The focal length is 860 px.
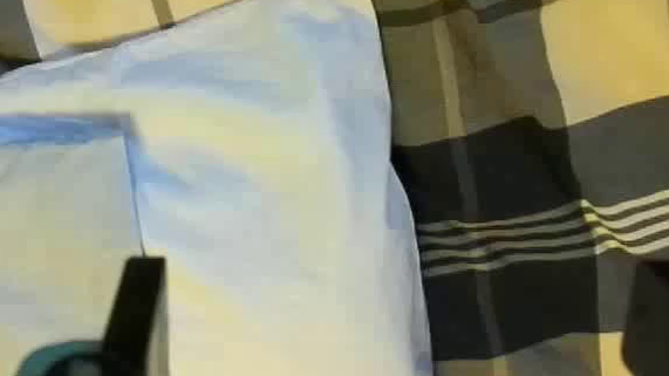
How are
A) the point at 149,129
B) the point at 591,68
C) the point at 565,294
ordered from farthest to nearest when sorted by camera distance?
the point at 565,294, the point at 591,68, the point at 149,129

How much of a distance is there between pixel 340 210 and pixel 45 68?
18.7cm

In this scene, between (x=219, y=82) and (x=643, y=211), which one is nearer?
(x=219, y=82)

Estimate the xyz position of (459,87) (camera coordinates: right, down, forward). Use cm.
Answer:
(7.3, -5.9, 52.2)

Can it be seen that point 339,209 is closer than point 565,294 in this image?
Yes

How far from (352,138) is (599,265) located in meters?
0.203

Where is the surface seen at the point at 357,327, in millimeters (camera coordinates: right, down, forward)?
(13, 80, 497)

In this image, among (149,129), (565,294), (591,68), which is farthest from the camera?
(565,294)

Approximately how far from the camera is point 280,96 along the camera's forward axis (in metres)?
0.475

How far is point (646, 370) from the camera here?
0.161m

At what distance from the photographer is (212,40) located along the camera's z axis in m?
0.484

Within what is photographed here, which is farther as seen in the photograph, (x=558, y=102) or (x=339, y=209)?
(x=558, y=102)

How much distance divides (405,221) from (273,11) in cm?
14.3

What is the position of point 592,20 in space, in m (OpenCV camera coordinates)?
(0.146, -0.096, 0.519)

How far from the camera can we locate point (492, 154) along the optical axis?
54.2cm

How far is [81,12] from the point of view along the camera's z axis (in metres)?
0.481

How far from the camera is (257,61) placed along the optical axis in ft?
1.574

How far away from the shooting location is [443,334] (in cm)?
58.5

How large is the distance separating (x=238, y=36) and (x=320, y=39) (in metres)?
0.046

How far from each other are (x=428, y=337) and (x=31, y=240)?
0.810 ft

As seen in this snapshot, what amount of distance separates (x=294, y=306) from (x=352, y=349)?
0.142 feet

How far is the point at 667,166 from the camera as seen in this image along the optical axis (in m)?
0.557

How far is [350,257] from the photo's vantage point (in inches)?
19.07
